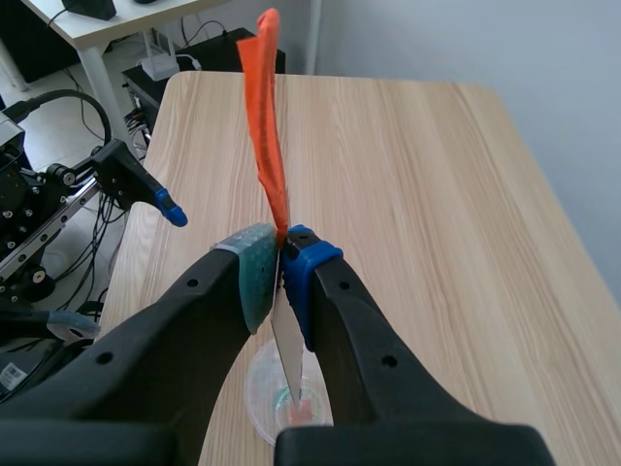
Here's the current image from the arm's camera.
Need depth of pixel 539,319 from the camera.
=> 43.9 centimetres.
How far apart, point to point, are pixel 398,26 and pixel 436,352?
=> 94.2 centimetres.
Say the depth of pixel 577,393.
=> 39.1 centimetres.
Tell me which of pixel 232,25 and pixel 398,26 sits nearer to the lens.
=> Pixel 398,26.
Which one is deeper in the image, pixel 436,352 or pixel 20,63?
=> Pixel 20,63.
